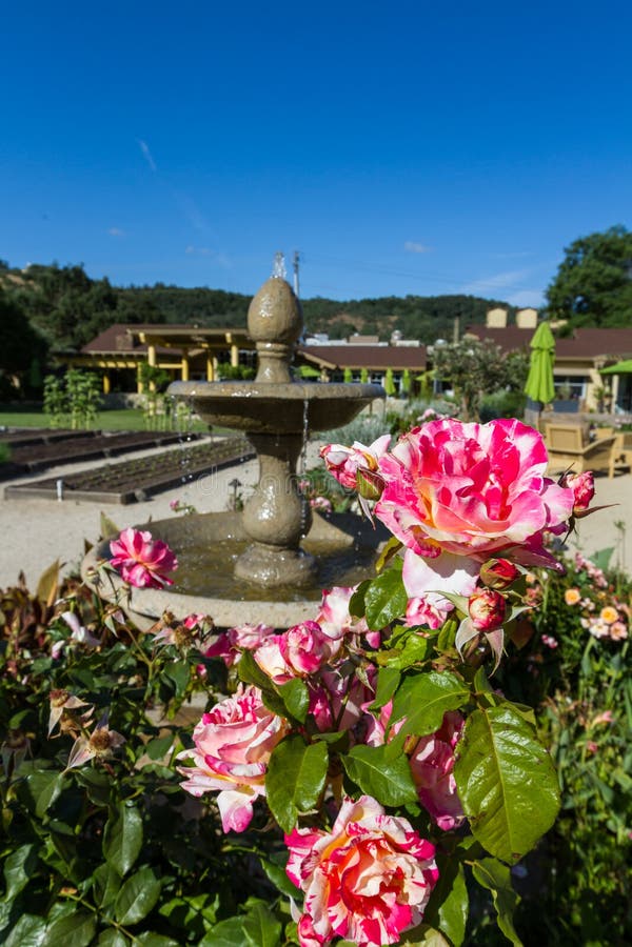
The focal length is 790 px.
<question>How far is the fountain basin @ (233, 595) from me, looking through this camera, in feet? Digits only.</question>
<answer>10.1</answer>
<question>How far into the scene is point (231, 742), counting from the camera, in feet? Digits only.</question>
<answer>4.0</answer>
<question>Tell me the distance from the viewpoint to point (288, 568). In feet, please. Digits only.</question>
<answer>10.7</answer>
<question>If I drew a straight line from the fountain basin @ (233, 595) to point (279, 766), how long would it be, in feet? Digits only.</question>
<answer>6.3</answer>
<question>What depth does the camera see point (541, 789) at, in feet? Digits only.</question>
<answer>3.7</answer>
<question>what is distance between point (541, 789) and point (288, 568)
In feet, please. Digits only.</question>
<answer>7.2</answer>
